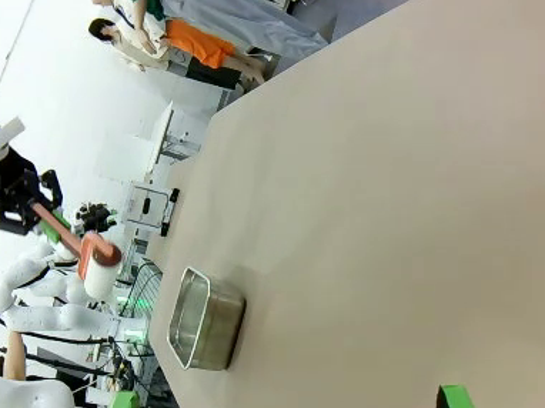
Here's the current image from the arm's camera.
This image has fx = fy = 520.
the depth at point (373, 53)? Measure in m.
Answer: Around 0.56 m.
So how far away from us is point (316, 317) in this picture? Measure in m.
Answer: Around 0.49 m.
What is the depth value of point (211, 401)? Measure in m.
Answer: Around 0.69 m.
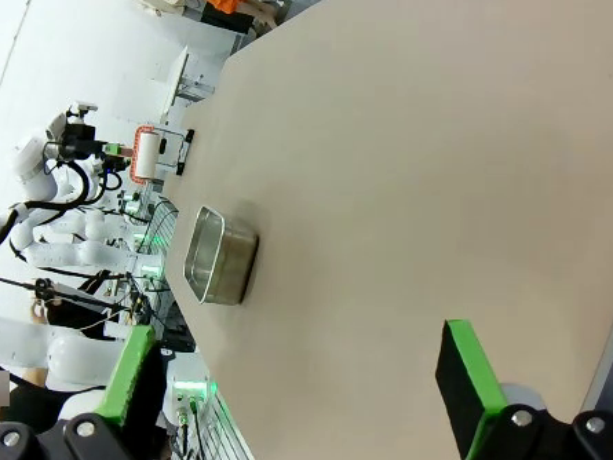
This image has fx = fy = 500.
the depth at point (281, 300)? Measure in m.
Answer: Around 0.57 m.
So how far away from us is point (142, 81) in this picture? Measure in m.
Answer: Around 4.69 m.
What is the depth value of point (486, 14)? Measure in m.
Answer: Around 0.36 m.
